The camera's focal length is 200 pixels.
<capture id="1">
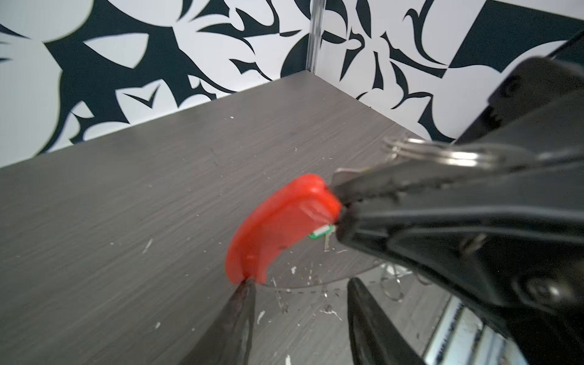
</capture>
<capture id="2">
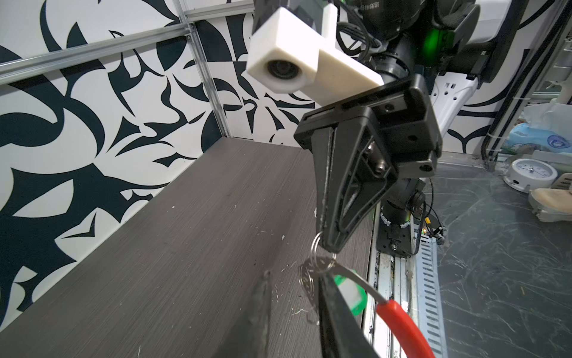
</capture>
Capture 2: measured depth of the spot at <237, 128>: 980 mm
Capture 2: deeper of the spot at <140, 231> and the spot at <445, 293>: the spot at <140, 231>
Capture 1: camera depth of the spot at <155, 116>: 573 mm
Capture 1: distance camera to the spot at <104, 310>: 276 mm
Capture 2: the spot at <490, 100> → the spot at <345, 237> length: 704 mm
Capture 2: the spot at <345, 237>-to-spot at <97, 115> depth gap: 422 mm
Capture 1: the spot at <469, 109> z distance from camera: 543 mm
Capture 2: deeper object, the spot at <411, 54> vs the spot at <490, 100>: the spot at <490, 100>
